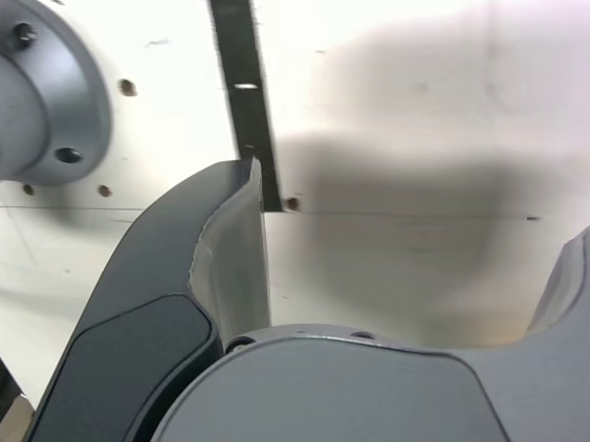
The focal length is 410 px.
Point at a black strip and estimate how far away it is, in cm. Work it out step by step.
Location: (234, 28)
Edges: (226, 83), (261, 77)
Span in the image = √((261 - 226)² + (83 - 77)²) = 36 px
True span ≈ 1.7 cm
Depth = focal length × true span / span in the image = 410 × 1.7 / 36 = 19.4 cm
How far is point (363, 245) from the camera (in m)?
0.218
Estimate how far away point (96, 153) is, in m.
0.223
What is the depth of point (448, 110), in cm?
17.2
